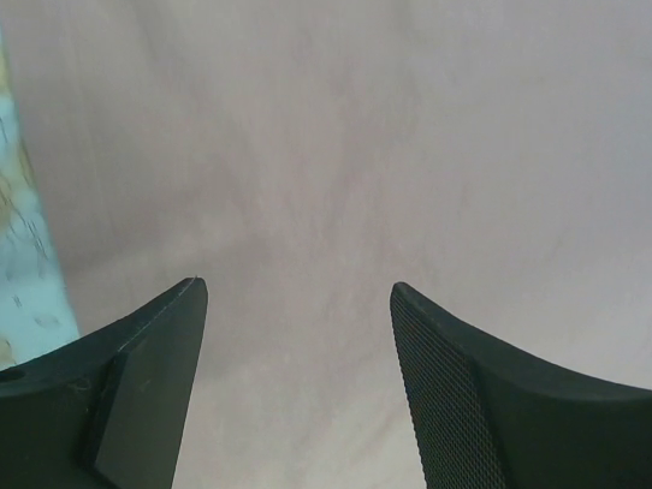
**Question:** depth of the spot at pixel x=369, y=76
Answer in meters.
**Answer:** About 0.239 m from the camera.

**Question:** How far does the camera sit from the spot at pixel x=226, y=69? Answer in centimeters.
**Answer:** 20.9 cm from the camera.

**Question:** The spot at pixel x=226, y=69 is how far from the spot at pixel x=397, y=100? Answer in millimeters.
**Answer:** My estimate is 91 mm.

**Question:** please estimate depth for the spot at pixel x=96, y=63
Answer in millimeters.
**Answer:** 187 mm from the camera.

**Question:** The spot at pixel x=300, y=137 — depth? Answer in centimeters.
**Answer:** 23.1 cm, roughly.

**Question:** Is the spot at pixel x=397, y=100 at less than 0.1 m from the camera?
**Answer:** no

